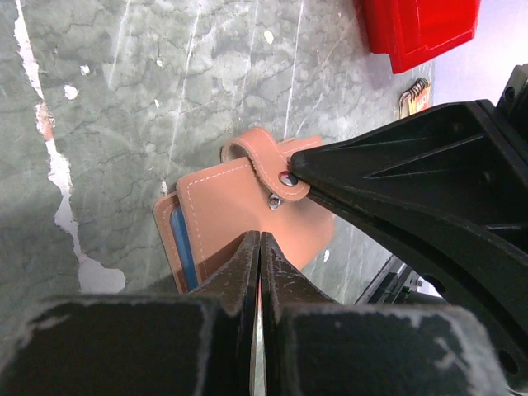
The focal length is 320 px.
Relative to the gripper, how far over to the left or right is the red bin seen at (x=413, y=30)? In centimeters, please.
Right by 11.5 cm.
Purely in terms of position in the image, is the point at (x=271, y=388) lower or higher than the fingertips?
Lower.
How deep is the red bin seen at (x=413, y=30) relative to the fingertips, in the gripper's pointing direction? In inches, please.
About 7.3 in.
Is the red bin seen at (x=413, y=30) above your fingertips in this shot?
Yes.
